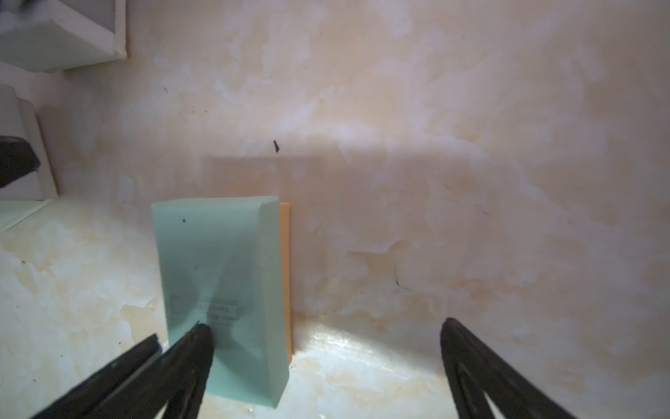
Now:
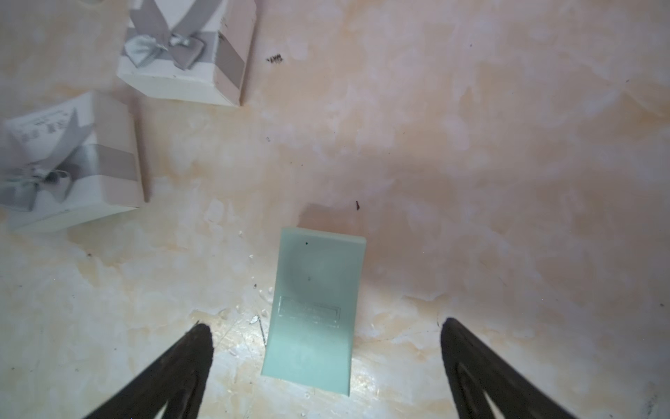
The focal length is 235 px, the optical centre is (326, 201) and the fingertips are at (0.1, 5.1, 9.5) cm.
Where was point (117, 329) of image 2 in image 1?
[60, 335]
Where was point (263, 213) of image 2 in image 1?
[173, 180]
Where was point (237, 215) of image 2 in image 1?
[148, 189]
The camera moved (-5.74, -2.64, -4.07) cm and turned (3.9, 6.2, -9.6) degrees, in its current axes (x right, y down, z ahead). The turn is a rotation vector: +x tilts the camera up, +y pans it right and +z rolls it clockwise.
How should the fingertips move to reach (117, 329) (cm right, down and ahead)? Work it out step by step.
Match in image 1: (60, 335)
Lens distortion: small
Corrected for the turn = (60, 335) rotated by (-3.9, -6.2, 9.6) degrees = (-45, 321)
Disparity in x = -45 - 117 = -162 px
Pixels from centre = -45 - 326 = -371 px
Depth = (focal length × move right - pixels from centre × move ahead) / disparity = (235 × (-5.74) - (-371) × (-4.07)) / (-162) = (-1348.9 - 1509.97) / (-162) = -2858.87 / (-162) = 17.6 cm
Right of the camera ≈ -15.7 cm
Down from the camera ≈ 9.0 cm
From the fingertips = (right, down, depth) - fingertips = (-15.7, 9.0, 17.6) - (0.1, 5.1, 9.5) = (-15.8, 3.9, 8.1) cm
Would closing now pinch that exact spot? no
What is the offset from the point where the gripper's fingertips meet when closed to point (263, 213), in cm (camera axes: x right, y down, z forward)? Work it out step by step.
Match in image 1: (173, 180)
Lens distortion: small
Corrected for the turn = (173, 180) rotated by (-3.9, -6.2, 9.6) degrees = (140, 166)
Disparity in x = 140 - 263 = -123 px
Pixels from centre = 140 - 326 = -186 px
Depth = (focal length × move right - pixels from centre × move ahead) / disparity = (235 × (-5.74) - (-186) × (-4.07)) / (-123) = (-1348.9 - 757.02) / (-123) = -2105.92 / (-123) = 17.1 cm
Right of the camera = (x - centre x) × depth / focal length = (263 - 326) × 17.1 / 235 = -4.6 cm
Down from the camera = (y - centre y) × depth / focal length = (213 - 201) × 17.1 / 235 = 0.9 cm
From the fingertips = (right, down, depth) - fingertips = (-4.6, 0.9, 17.1) - (0.1, 5.1, 9.5) = (-4.7, -4.2, 7.6) cm
Would closing now pinch that exact spot? no
